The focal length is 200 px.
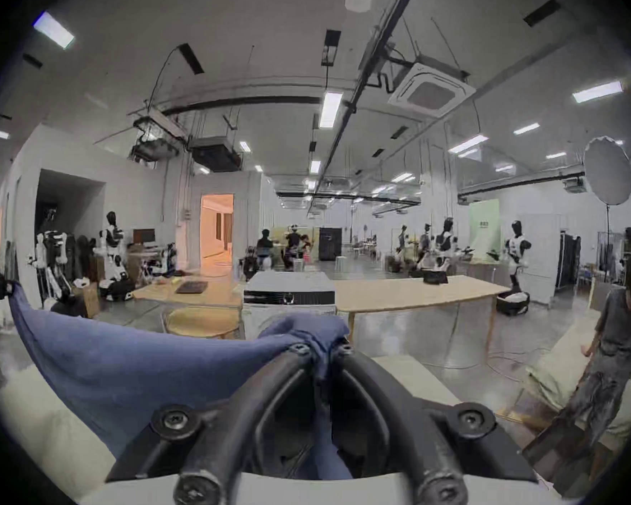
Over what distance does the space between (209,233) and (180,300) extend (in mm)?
5722

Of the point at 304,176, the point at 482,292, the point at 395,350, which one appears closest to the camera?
the point at 482,292

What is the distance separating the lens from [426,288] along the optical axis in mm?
1624

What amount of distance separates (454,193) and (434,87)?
4.664m

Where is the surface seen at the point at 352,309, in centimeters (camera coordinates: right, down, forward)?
(23.1, 35.3, 122.5)

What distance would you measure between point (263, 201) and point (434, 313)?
224.83 inches

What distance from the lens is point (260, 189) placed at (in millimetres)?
6033

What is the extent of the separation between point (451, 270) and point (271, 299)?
13.199 feet

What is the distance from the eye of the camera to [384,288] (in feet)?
5.447

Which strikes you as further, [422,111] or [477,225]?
[477,225]

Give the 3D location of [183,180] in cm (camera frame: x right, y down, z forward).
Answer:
(-402.5, -216.3, 512.2)

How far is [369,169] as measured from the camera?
310.07 inches

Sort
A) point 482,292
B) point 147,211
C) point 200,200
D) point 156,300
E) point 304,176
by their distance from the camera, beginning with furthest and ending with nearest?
point 304,176 > point 200,200 > point 147,211 > point 482,292 > point 156,300

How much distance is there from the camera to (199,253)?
5890mm

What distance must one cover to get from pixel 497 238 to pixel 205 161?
738.1cm

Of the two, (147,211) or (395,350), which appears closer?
(395,350)

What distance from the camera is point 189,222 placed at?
5.705 metres

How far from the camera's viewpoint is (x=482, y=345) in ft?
5.496

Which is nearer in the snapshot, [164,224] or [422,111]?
[422,111]

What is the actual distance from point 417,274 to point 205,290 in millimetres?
4730

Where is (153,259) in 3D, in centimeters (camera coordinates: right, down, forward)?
(-358.2, 16.6, 359.1)

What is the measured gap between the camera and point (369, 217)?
779.1 cm

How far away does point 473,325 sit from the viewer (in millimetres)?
2222
